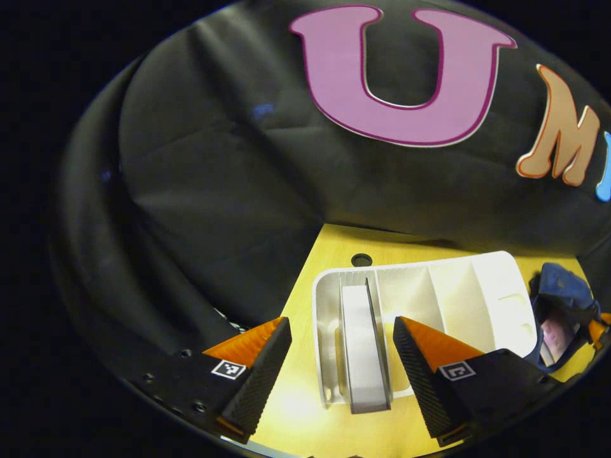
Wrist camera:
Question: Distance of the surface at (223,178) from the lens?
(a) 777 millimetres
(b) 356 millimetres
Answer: b

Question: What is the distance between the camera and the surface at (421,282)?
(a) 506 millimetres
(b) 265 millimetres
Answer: b

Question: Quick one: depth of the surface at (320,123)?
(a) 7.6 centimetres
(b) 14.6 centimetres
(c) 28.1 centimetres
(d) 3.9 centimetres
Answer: c

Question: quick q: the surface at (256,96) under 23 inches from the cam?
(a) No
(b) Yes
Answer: b

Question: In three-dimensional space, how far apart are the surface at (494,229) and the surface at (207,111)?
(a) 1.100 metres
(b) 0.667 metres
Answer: b

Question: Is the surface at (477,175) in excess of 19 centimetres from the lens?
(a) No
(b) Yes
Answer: b

